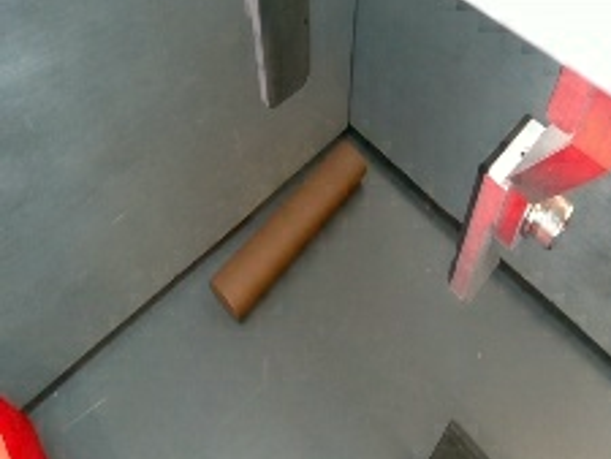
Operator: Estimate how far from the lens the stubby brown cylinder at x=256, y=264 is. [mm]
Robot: 322 mm or so.
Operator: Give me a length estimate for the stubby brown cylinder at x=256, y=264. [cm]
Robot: Looks like 15.1 cm.
